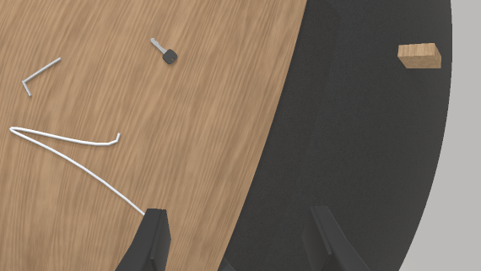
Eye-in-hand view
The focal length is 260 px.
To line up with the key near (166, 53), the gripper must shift left.
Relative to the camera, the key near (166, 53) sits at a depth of 0.368 metres.
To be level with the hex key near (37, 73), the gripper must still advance 0.194 metres.
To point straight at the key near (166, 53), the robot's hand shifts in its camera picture up.
